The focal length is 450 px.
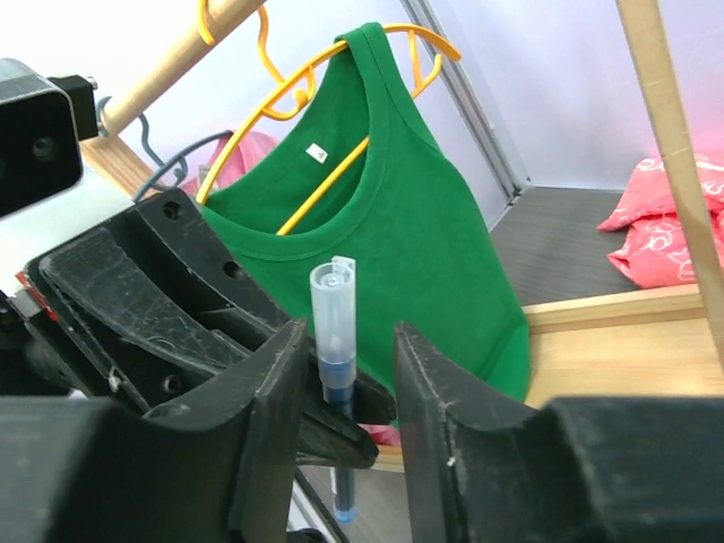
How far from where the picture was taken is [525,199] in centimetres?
89.8

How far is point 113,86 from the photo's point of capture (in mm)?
578

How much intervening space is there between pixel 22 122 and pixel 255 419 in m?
0.133

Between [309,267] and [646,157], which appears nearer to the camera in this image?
[309,267]

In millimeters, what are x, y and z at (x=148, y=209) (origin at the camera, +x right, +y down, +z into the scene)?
(-78, -25, 166)

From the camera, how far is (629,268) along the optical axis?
0.606 meters

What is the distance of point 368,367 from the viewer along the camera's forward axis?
466 mm

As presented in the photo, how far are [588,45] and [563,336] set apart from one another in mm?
417

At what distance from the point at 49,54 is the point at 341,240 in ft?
1.480

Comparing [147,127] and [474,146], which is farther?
[474,146]

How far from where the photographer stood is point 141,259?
168 millimetres

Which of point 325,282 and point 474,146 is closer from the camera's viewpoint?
point 325,282

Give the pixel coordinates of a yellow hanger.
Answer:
(348, 158)

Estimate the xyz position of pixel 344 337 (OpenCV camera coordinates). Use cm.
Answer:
(-0.3, 1.7, 12.5)

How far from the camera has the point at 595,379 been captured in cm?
55.1

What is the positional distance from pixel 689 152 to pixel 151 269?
32.1cm

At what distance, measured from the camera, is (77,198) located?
0.169m

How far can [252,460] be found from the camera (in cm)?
7.5
